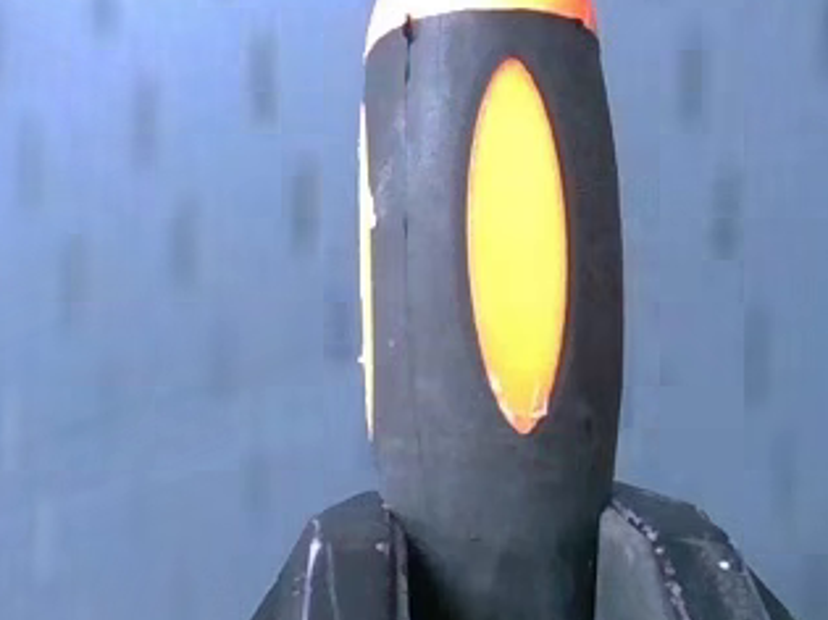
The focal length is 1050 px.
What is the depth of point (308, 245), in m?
0.210
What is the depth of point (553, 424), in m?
0.090
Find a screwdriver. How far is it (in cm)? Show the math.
Position in the image: (492, 243)
Edge pixels: (382, 478), (611, 478)
Apparent size = 611 − 382 = 229 px
Physical size ≈ 2.0 cm
Distance = focal length × physical size ÷ apparent size = 1050 × 2.0 ÷ 229 = 9.2 cm
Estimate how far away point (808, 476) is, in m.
0.208
